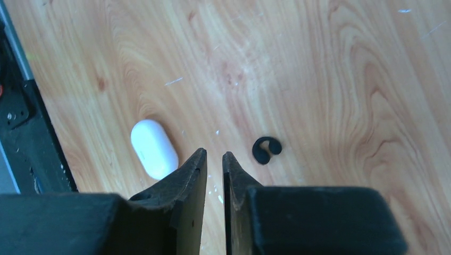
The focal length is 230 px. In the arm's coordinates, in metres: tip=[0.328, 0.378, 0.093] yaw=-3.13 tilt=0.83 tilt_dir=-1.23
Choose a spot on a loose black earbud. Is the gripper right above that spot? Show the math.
Loose black earbud: pixel (266, 149)
Spot straight below the gripper: (243, 137)
Offset right in the image ~ 0.023 m
Offset up in the image ~ -0.010 m
Image right, in the arm's axes = (cos(yaw), sin(yaw)) = (cos(-3.13), sin(-3.13)) = (-1.000, -0.012)
Image up, in the arm's axes = (-sin(yaw), cos(yaw)) = (0.012, -1.000)
Move = offset right * image right + offset up * image up = 0.023 * (-1.000, -0.012) + (-0.010) * (0.012, -1.000) = (-0.023, 0.010) m
Target = tip + move = (0.328, 0.378) + (-0.023, 0.010) = (0.305, 0.388) m
Distance to move = sqrt((-0.023)**2 + 0.010**2) = 0.025 m
Lined up (within 0.02 m)? 0.025 >= 0.02, so no
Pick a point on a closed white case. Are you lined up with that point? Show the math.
Closed white case: pixel (154, 147)
Spot straight below the gripper: (243, 137)
Offset right in the image ~ -0.088 m
Offset up in the image ~ -0.012 m
Image right, in the arm's axes = (cos(yaw), sin(yaw)) = (cos(-3.13), sin(-3.13)) = (-1.000, -0.012)
Image up, in the arm's axes = (-sin(yaw), cos(yaw)) = (0.012, -1.000)
Move = offset right * image right + offset up * image up = -0.088 * (-1.000, -0.012) + (-0.012) * (0.012, -1.000) = (0.088, 0.013) m
Target = tip + move = (0.328, 0.378) + (0.088, 0.013) = (0.416, 0.391) m
Distance to move = sqrt(0.088**2 + 0.013**2) = 0.089 m
Lined up (within 0.02 m)? 0.089 >= 0.02, so no
